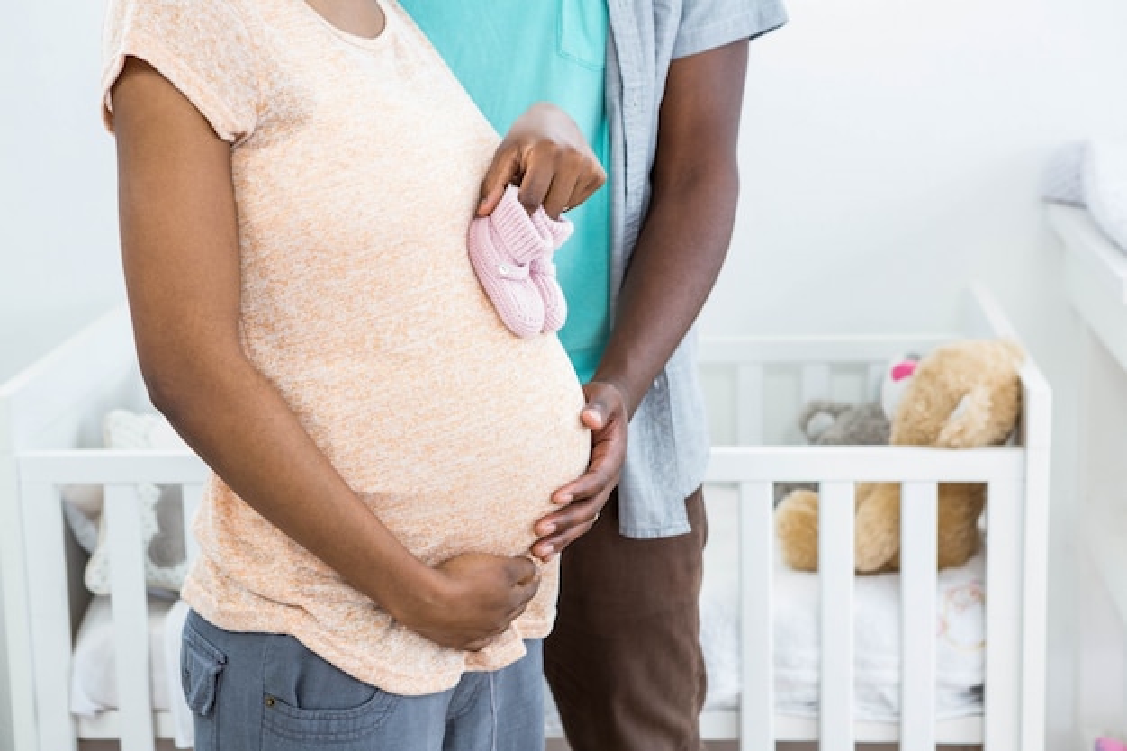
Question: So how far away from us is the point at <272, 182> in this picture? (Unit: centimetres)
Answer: about 165cm

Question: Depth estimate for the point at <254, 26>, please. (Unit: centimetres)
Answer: about 164cm

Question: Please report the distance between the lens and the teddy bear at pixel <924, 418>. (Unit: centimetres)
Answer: about 261cm

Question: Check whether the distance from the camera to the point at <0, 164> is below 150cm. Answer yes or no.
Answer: no

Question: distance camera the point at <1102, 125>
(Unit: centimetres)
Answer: about 311cm

